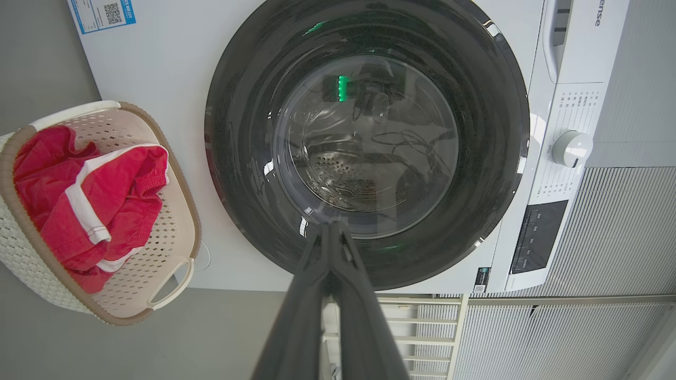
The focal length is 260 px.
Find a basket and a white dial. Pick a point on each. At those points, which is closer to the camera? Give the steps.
Basket: at (109, 123), depth ≈ 37.0 cm
White dial: at (573, 145), depth ≈ 41.0 cm
Depths: 37.0 < 41.0
Answer: basket
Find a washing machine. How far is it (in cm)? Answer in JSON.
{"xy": [365, 112], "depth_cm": 43.8}
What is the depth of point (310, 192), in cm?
49.9
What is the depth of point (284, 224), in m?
0.47
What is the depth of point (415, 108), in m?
0.42
